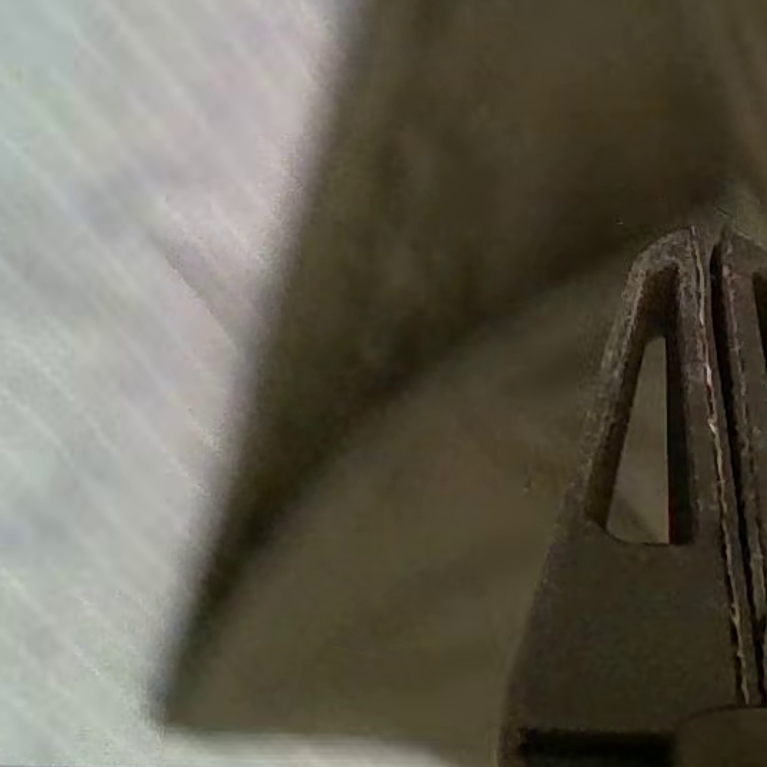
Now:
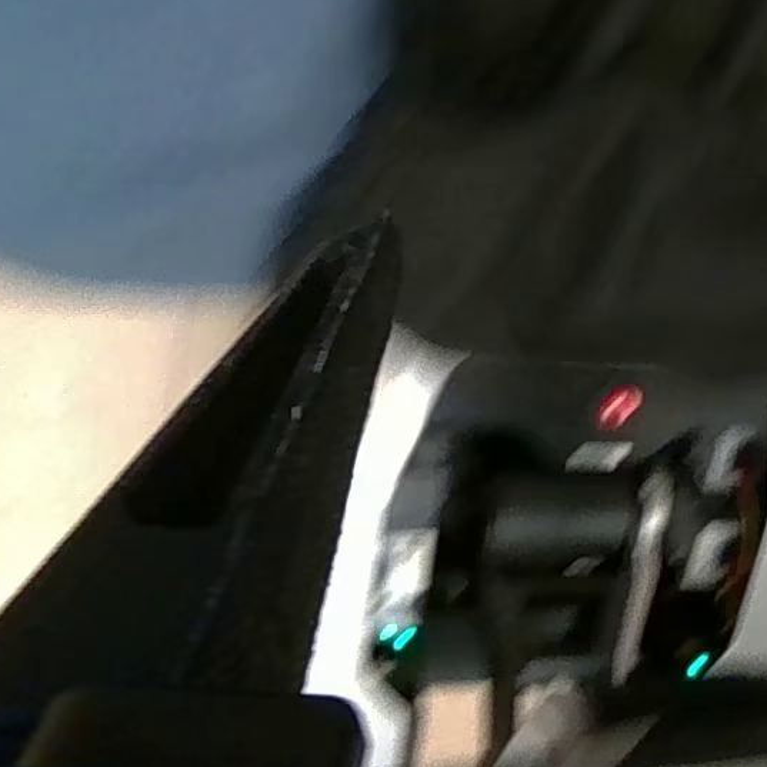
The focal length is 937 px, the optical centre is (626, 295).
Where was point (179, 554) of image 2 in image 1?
on the gripper
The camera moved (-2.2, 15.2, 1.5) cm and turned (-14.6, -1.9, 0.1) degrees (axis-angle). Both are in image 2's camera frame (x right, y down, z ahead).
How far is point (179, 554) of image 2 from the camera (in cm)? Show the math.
Same point in image 1: it moves with the camera, so can't triangulate
Estimated depth ~ 7.0 cm
